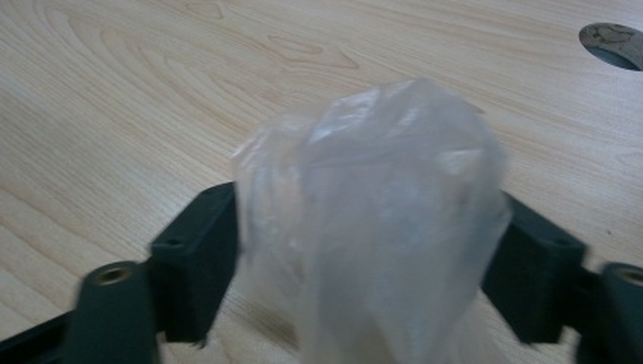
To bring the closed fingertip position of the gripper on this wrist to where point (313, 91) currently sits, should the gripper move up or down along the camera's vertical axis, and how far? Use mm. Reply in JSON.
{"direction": "up", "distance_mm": 55}

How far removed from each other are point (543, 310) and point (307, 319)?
57 millimetres

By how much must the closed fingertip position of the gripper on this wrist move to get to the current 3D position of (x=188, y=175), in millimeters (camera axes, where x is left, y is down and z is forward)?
(68, -9, 36)

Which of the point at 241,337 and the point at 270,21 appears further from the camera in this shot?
the point at 270,21

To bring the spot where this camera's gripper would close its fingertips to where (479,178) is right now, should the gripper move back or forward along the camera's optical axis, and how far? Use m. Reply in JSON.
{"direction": "forward", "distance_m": 0.021}

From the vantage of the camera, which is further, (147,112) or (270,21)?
(270,21)

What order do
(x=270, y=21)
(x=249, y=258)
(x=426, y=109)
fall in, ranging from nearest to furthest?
(x=249, y=258)
(x=426, y=109)
(x=270, y=21)

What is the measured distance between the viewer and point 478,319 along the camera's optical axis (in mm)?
94

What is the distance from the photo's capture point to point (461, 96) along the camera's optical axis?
0.178 meters

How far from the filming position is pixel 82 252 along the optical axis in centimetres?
12.8

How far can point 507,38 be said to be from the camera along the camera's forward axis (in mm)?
208

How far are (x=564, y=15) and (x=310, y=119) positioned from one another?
20.0cm

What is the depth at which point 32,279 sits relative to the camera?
0.122 m

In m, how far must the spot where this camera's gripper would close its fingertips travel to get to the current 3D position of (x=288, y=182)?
0.023

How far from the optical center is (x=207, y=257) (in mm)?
71

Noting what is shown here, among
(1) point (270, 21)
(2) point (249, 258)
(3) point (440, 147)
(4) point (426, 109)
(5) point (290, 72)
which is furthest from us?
(1) point (270, 21)

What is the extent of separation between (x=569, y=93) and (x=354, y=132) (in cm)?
12.9

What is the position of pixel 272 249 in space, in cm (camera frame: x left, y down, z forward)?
(1.5, 2.1, 10.1)

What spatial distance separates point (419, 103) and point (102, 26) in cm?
20.3

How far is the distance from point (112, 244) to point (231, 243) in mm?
72

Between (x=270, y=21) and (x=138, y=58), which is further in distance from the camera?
(x=270, y=21)

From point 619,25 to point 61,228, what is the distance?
0.339 metres

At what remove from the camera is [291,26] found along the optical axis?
211 mm

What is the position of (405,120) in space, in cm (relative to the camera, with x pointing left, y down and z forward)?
(-4.2, -3.0, 16.2)

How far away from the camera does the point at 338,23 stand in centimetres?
21.4

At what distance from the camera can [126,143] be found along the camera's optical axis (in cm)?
15.8

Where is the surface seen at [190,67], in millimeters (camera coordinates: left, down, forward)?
(75, -66, 188)
